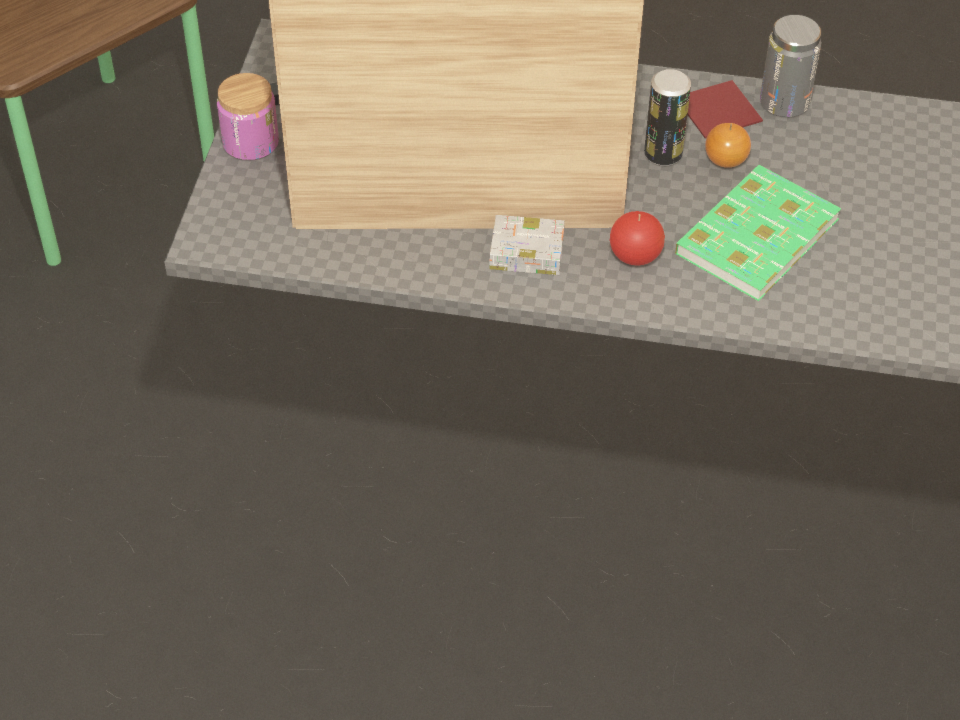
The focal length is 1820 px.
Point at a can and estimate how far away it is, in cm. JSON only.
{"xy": [667, 117], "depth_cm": 242.8}
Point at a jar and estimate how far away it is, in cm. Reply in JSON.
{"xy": [790, 66], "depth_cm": 248.9}
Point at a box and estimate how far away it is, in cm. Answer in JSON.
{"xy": [527, 244], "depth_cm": 236.3}
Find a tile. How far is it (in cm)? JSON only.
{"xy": [720, 107], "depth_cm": 257.3}
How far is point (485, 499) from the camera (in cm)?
319.5
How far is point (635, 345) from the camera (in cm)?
342.7
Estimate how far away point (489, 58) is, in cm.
219.8
